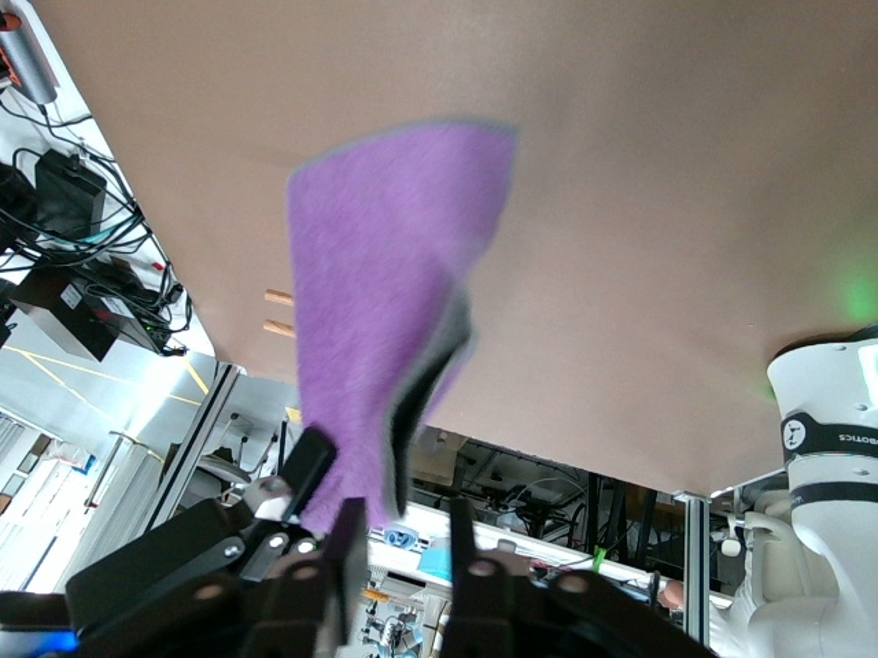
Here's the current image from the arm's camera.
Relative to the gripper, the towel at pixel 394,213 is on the left.
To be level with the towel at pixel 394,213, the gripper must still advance 11 cm.
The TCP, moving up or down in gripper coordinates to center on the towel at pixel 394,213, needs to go 11 cm up.
